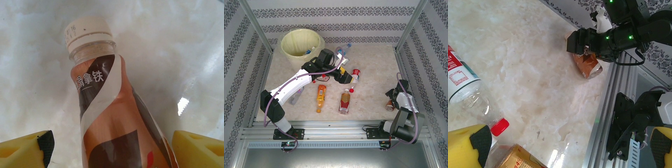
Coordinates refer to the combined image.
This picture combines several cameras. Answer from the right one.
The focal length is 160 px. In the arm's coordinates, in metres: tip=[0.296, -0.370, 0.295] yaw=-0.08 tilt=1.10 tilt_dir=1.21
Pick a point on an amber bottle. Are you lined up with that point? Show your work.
Amber bottle: at (519, 162)
Where the gripper would land if lowered vertically: (503, 160)
Offset right in the picture ≈ 0.024 m
Offset up in the picture ≈ -0.001 m
Picture right, in the arm's axes = (cos(yaw), sin(yaw)) = (cos(-0.08), sin(-0.08)) = (0.997, -0.080)
Picture up, in the arm's axes = (-sin(yaw), cos(yaw)) = (0.080, 0.997)
Move = offset right * picture right + offset up * picture up = 0.024 * (0.997, -0.080) + (-0.001) * (0.080, 0.997) = (0.024, -0.003) m
Goal = tip + move = (0.296, -0.370) + (0.024, -0.003) = (0.320, -0.373) m
Length of the move = sqrt(0.024^2 + (-0.003)^2) = 0.024 m
Lined up (within 0.02 m)? 0.024 >= 0.02, so no
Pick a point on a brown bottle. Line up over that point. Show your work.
Brown bottle: at (589, 65)
Where the gripper would land if lowered vertically: (503, 160)
Offset right in the picture ≈ 0.179 m
Offset up in the picture ≈ 0.249 m
Picture right, in the arm's axes = (cos(yaw), sin(yaw)) = (cos(-0.08), sin(-0.08)) = (0.997, -0.080)
Picture up, in the arm's axes = (-sin(yaw), cos(yaw)) = (0.080, 0.997)
Move = offset right * picture right + offset up * picture up = 0.179 * (0.997, -0.080) + 0.249 * (0.080, 0.997) = (0.198, 0.234) m
Goal = tip + move = (0.296, -0.370) + (0.198, 0.234) = (0.494, -0.136) m
Length of the move = sqrt(0.198^2 + 0.234^2) = 0.307 m
Already lined up (within 0.02 m)? 0.307 >= 0.02, so no
